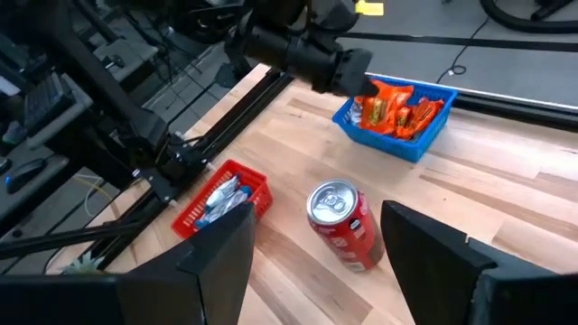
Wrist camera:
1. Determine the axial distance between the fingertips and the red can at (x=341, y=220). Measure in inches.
5.9 inches
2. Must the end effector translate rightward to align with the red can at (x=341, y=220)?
yes
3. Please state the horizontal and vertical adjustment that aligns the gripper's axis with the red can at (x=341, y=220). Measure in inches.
1.3 inches right, 3.8 inches down
